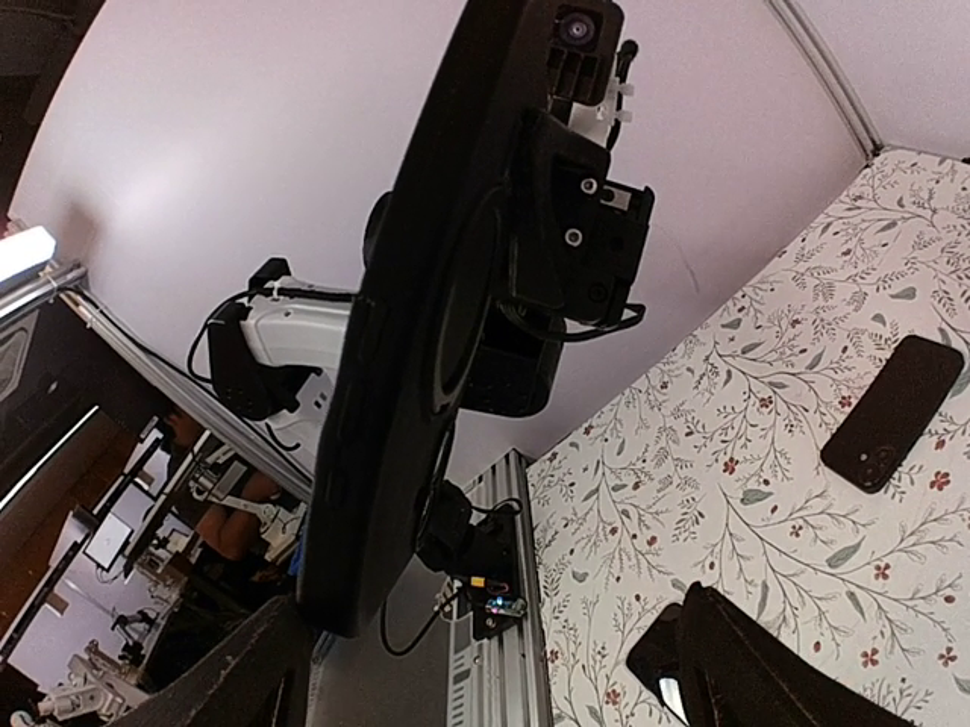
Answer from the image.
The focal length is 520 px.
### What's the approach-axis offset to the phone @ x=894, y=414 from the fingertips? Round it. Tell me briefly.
The phone @ x=894, y=414: 0.21 metres.

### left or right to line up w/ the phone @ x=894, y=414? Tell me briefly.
Hmm, right.

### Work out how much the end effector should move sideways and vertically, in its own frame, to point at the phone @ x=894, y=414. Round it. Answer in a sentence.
Shift 0.33 metres to the right and 0.09 metres down.

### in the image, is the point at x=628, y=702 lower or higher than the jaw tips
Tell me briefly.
The point at x=628, y=702 is lower in the image.

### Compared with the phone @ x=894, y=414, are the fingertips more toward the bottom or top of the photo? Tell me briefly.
The fingertips are closer to the bottom edge than the phone @ x=894, y=414.

